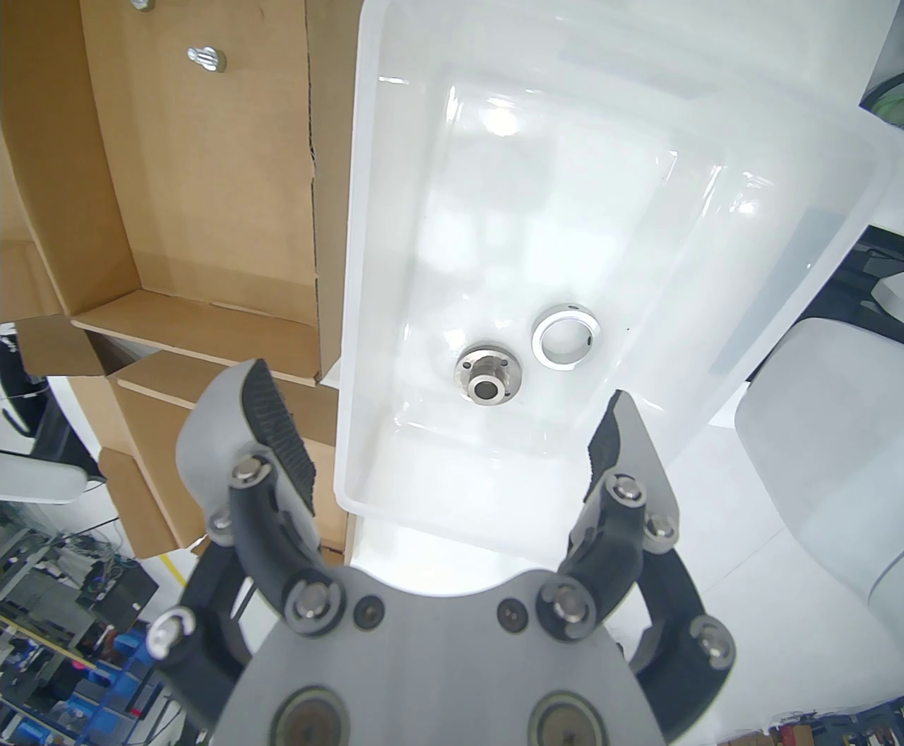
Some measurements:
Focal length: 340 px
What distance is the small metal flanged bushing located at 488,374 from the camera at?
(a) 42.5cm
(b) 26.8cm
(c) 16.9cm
(b)
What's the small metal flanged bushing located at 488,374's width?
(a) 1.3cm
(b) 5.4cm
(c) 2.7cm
(b)
